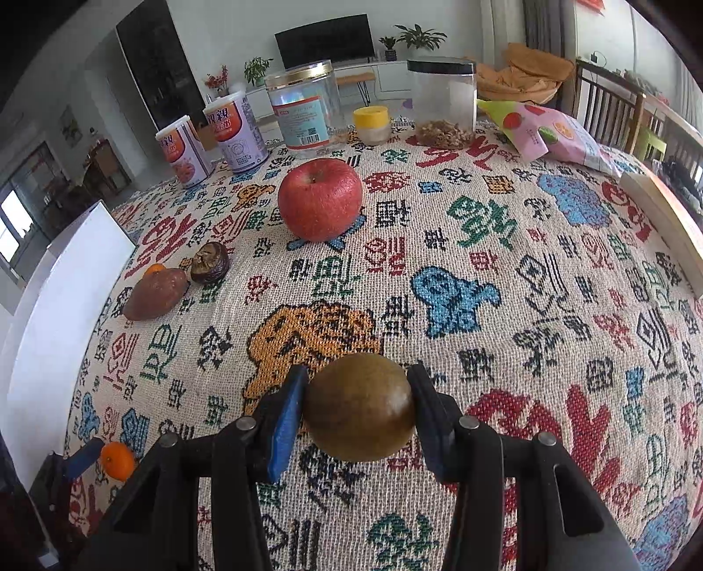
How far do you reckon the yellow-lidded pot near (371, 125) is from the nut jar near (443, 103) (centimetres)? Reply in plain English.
The distance separating the yellow-lidded pot near (371, 125) and the nut jar near (443, 103) is roughly 9.5 centimetres.
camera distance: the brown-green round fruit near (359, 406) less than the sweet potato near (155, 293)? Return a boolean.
True
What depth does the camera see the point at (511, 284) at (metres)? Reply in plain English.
The distance between the lens and the point at (511, 284) is 0.162 metres.
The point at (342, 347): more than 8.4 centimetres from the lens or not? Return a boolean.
True
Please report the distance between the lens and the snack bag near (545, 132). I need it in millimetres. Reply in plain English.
The z-distance from the camera to the snack bag near (545, 132) is 212 millimetres.
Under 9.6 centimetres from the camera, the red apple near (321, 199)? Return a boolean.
False
